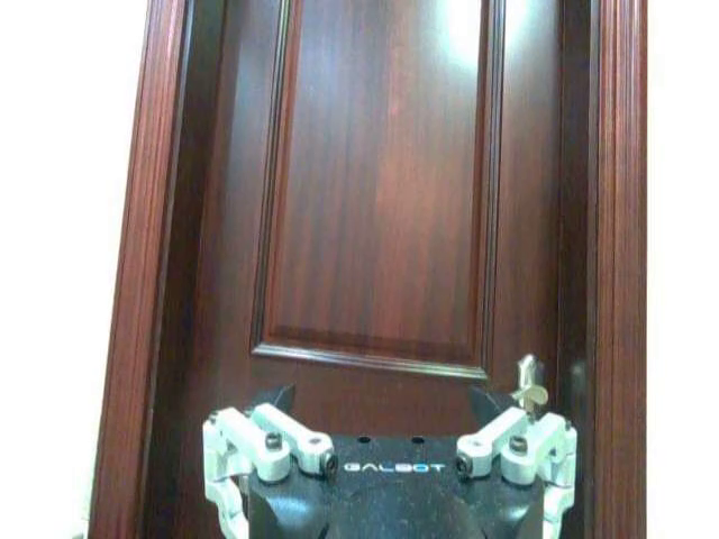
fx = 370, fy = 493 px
The camera is separated from the spot at pixel (81, 228) by 61.2 cm.
Looking at the spot at pixel (88, 69) and the spot at pixel (597, 459), what sits nearer the lens is the spot at pixel (597, 459).
Of the spot at pixel (634, 166) and the spot at pixel (529, 47), the camera is farther from the spot at pixel (529, 47).
The distance between the camera and the spot at pixel (581, 81) comes out to 62.6 cm.
The distance from the camera to the spot at pixel (362, 403) is 65.6 cm.
